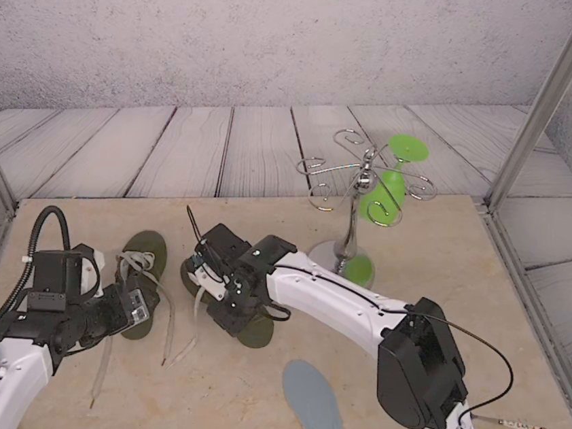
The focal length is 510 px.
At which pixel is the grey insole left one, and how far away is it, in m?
(314, 401), 0.922 m
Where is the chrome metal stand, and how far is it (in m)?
(357, 170), 0.883 m
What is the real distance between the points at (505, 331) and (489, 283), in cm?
11.7
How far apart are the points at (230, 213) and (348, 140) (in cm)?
38.1
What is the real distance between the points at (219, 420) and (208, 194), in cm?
55.9
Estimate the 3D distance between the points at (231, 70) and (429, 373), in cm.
69.3
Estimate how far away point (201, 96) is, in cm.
106.5
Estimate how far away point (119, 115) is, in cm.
109.8
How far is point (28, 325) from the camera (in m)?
0.591
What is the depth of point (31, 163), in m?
1.186
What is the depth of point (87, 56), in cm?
99.2
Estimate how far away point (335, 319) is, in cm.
61.7
